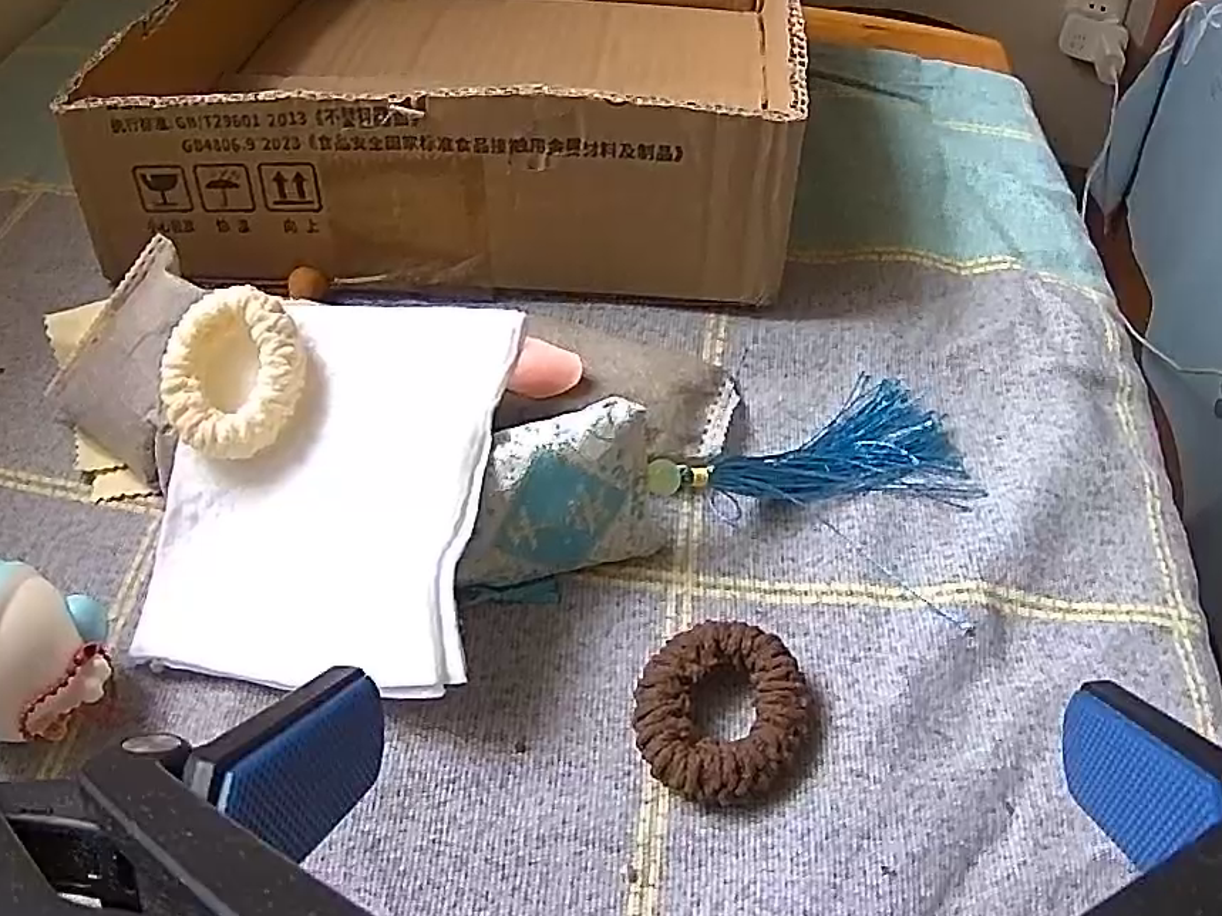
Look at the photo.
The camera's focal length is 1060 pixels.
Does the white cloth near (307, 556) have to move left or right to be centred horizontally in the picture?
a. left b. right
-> b.
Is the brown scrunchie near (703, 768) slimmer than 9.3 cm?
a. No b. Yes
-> b.
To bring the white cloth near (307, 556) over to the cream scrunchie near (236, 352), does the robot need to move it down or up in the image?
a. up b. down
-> a.
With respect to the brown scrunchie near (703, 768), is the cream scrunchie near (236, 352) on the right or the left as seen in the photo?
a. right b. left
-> b.
